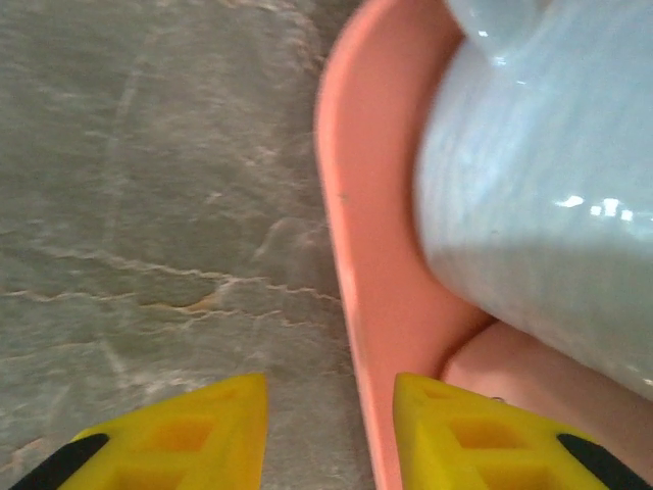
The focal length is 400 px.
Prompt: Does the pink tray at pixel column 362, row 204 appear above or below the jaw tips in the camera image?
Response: above

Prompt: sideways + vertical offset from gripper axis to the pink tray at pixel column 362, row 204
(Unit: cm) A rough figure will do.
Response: right 1 cm, then up 4 cm

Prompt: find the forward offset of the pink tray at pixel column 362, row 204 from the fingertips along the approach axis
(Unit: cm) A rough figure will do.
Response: 3 cm

